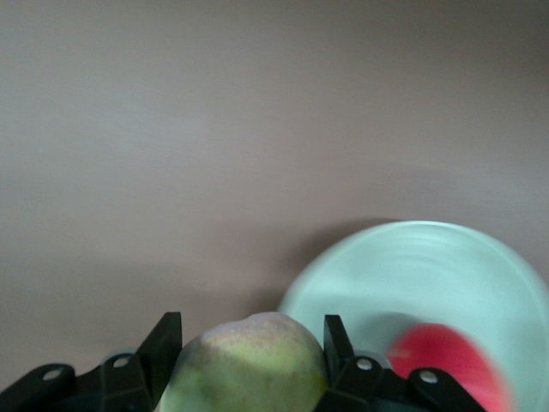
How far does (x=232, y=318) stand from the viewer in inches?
11.21

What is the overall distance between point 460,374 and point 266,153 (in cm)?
22.2

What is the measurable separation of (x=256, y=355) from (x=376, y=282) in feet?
0.589

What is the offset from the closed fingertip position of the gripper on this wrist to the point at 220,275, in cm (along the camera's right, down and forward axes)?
(-3.7, -0.1, 12.0)

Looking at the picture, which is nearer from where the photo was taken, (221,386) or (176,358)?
(221,386)

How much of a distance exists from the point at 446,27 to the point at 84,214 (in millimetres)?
346

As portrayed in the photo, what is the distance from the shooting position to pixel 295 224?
283 millimetres

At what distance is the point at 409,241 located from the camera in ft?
0.898

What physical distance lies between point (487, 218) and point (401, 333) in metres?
0.124

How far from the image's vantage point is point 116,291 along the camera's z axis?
281 mm

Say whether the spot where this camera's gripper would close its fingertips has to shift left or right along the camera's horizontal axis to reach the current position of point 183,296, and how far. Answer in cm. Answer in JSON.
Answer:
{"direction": "left", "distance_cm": 6.9}

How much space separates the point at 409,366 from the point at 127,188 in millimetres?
266

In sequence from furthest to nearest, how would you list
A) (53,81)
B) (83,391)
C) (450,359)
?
(53,81)
(450,359)
(83,391)

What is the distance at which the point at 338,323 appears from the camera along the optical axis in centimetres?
14.1

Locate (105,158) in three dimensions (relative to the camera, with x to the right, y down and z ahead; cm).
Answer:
(-14.3, -4.1, 27.7)

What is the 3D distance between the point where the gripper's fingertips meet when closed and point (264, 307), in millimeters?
124

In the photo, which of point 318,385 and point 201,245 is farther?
point 201,245

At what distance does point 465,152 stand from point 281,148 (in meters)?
0.158

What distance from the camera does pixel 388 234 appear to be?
10.63 inches

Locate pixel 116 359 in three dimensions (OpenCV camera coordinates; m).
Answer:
(-0.055, 0.052, 0.113)

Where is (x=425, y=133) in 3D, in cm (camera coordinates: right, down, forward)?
(12.7, -6.3, 28.2)

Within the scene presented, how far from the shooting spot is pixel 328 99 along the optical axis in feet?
0.917

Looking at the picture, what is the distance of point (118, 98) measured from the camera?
275 mm

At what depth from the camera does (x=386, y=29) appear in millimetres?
279

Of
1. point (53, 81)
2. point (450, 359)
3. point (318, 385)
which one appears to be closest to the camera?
point (318, 385)

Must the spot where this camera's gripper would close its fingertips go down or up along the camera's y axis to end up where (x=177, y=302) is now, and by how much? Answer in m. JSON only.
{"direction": "down", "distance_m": 0.022}

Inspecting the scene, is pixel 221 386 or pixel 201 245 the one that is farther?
pixel 201 245
